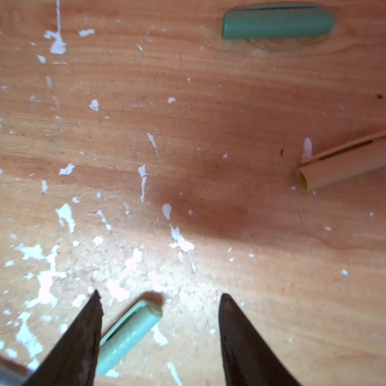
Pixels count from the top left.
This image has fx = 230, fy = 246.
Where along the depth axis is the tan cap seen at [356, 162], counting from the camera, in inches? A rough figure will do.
That's 5 in.
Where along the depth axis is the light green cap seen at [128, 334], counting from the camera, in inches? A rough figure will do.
That's 6 in.
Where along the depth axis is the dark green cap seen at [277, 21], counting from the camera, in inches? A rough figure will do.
That's 5 in.
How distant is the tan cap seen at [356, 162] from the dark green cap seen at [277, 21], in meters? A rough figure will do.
Roughly 0.08 m.
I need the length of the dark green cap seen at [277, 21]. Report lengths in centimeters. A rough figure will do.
Probably 6 cm.
